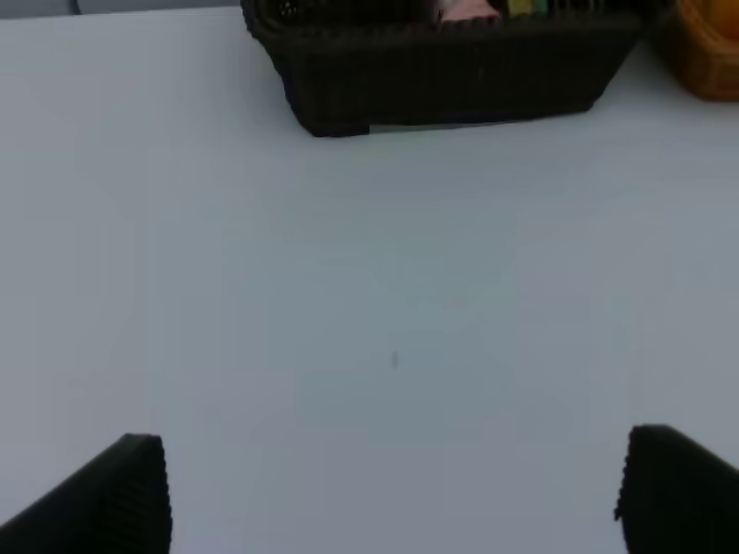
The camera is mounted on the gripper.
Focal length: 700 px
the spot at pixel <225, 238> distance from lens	48 cm
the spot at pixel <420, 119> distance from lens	54 cm
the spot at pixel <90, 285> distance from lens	46 cm
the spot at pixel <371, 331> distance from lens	44 cm
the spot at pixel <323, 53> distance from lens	47 cm
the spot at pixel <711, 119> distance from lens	58 cm
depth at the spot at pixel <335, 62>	48 cm
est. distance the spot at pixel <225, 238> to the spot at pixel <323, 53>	14 cm
